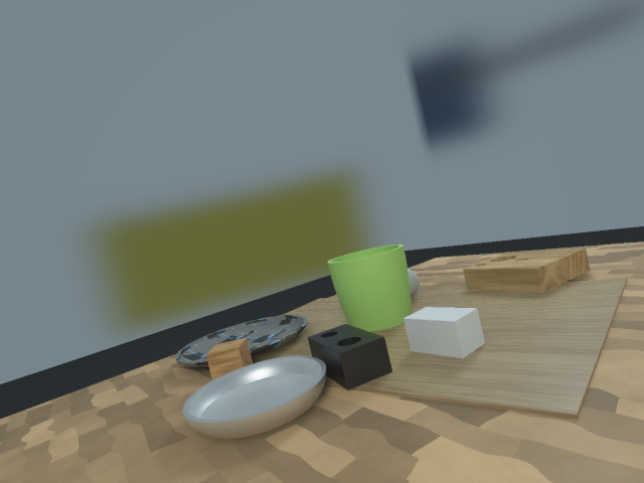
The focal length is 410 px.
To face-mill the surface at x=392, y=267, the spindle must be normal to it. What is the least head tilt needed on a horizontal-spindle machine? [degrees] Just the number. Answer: 3
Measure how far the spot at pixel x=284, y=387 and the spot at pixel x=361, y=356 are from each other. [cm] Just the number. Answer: 7.7
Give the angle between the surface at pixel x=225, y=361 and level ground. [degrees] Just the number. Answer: 90
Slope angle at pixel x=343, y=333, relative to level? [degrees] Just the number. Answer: 1
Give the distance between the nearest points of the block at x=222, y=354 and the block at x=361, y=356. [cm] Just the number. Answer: 7.2
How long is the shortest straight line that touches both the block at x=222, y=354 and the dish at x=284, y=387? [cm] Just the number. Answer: 1.3
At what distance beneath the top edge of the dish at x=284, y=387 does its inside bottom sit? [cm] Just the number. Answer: 1.4
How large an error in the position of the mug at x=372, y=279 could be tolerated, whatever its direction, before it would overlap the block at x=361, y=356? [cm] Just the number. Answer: 6.1
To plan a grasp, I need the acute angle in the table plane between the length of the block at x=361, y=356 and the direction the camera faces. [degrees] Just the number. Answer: 21
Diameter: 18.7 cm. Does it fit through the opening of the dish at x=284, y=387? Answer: No.
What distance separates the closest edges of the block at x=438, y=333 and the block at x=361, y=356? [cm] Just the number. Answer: 3.7
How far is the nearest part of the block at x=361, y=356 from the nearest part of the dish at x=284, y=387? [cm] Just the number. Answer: 0.4
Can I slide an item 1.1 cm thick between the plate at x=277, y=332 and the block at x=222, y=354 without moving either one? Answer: No.
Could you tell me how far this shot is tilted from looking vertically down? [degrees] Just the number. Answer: 87
